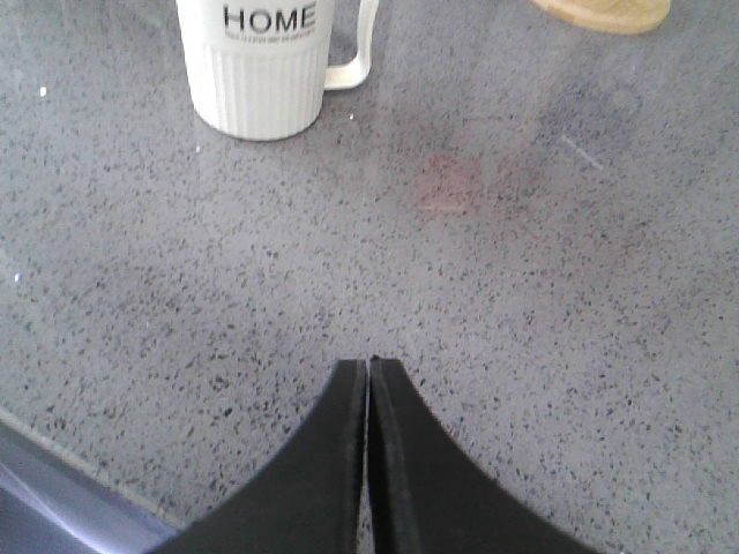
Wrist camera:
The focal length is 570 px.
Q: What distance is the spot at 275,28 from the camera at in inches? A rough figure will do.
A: 11
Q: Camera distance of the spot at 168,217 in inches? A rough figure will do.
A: 11
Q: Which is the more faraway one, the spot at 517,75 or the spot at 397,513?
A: spot at 517,75
